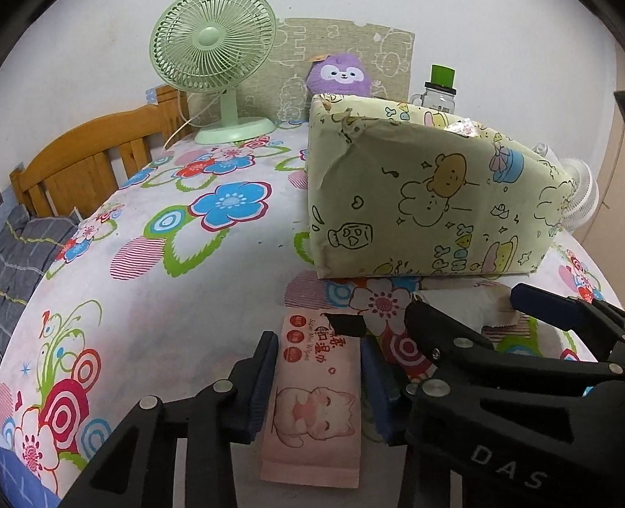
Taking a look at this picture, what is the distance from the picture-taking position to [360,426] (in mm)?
85

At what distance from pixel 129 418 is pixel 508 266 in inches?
9.21

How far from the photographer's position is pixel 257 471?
0.075m

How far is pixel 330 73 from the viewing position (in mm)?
434

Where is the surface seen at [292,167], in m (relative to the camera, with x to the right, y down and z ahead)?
(-0.026, -0.110, 0.311)

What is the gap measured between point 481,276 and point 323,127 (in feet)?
0.522

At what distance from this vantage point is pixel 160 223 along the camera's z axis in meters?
0.217

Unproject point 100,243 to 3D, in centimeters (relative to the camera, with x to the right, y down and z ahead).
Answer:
(-21.9, -1.6, 19.5)

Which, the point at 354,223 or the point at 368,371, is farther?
the point at 354,223

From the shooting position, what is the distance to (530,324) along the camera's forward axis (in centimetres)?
12.8

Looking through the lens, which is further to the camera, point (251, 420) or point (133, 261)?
point (133, 261)

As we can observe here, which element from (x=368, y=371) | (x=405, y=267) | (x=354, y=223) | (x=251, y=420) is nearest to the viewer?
(x=251, y=420)

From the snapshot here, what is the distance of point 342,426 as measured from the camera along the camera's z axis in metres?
0.084

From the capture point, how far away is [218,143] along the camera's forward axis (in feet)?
1.406

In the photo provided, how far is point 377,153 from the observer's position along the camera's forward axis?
0.329 ft

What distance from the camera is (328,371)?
10.3 cm

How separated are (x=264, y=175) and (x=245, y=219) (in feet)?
0.327

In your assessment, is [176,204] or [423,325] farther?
[176,204]

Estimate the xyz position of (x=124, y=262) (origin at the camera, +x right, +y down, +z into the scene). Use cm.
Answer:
(-16.1, 0.4, 17.4)

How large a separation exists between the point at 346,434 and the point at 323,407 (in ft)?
0.050

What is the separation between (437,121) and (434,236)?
16.9cm

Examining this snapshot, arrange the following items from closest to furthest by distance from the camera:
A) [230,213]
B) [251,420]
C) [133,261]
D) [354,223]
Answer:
[251,420], [354,223], [133,261], [230,213]

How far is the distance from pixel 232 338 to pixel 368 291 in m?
0.086
